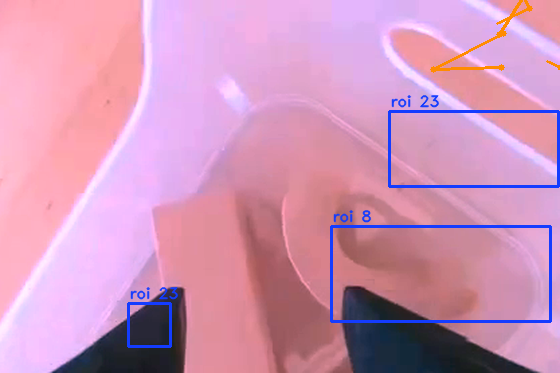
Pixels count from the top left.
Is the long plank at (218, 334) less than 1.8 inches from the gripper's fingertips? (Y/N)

Y

